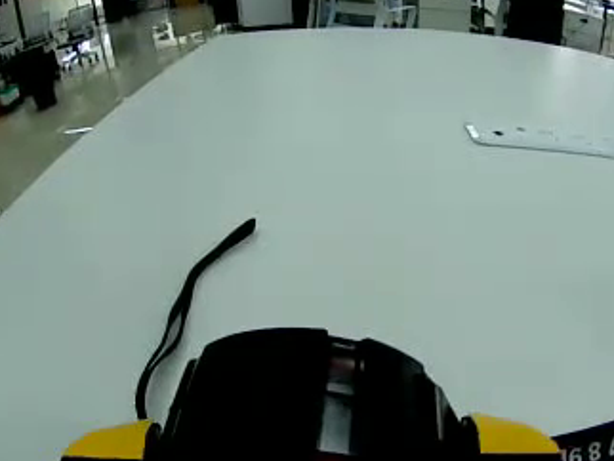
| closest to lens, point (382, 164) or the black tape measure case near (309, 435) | the black tape measure case near (309, 435) |
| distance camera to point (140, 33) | 4480 mm |
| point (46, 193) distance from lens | 330 mm |
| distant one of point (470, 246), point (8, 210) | point (8, 210) |
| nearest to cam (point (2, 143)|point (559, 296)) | point (559, 296) |
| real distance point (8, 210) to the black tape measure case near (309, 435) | 384 mm |
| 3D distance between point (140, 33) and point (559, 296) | 5533 mm |
